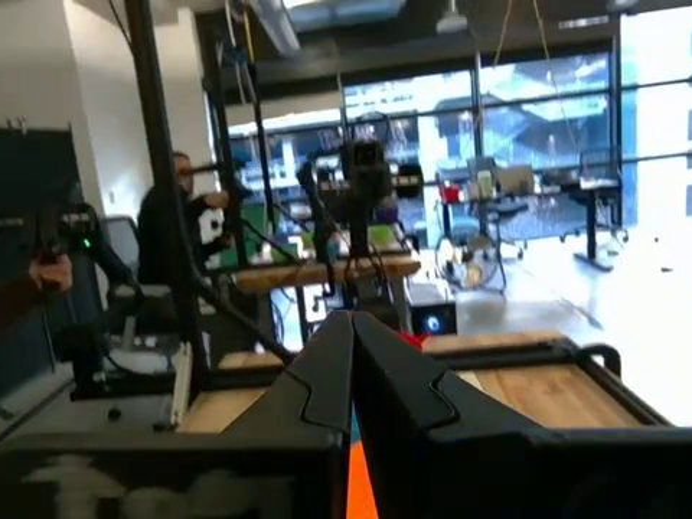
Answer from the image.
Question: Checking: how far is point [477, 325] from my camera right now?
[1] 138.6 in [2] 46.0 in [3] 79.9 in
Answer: 1

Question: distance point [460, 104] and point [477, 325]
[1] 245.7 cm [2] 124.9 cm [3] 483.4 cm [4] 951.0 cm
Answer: 1

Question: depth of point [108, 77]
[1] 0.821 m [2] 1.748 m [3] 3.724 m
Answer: 3

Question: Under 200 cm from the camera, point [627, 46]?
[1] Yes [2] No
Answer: 2

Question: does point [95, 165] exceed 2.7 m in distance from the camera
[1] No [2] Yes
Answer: 2

